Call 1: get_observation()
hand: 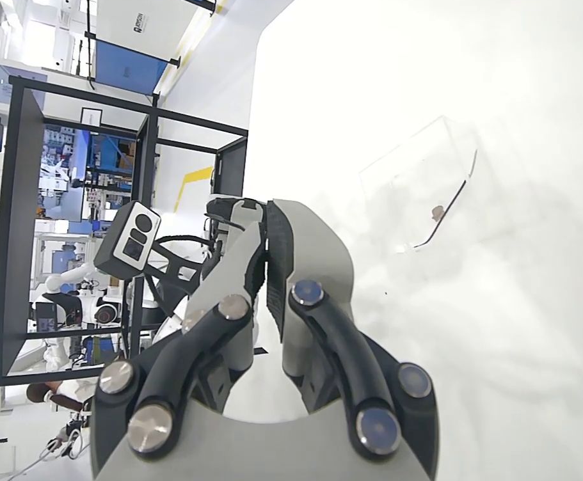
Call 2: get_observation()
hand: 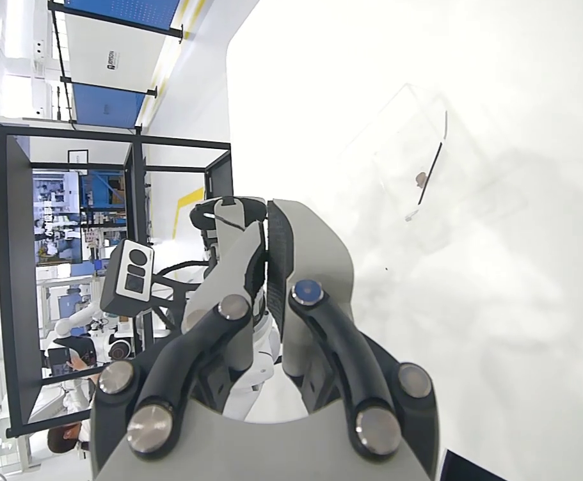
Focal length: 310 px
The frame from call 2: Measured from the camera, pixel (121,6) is 2813 mm away.
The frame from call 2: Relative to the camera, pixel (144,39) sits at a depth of 3404 mm.
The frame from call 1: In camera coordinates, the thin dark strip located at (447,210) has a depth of 275 mm.
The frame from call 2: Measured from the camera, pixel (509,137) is 219 mm away.
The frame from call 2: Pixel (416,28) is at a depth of 269 mm.
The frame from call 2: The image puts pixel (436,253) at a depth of 278 mm.
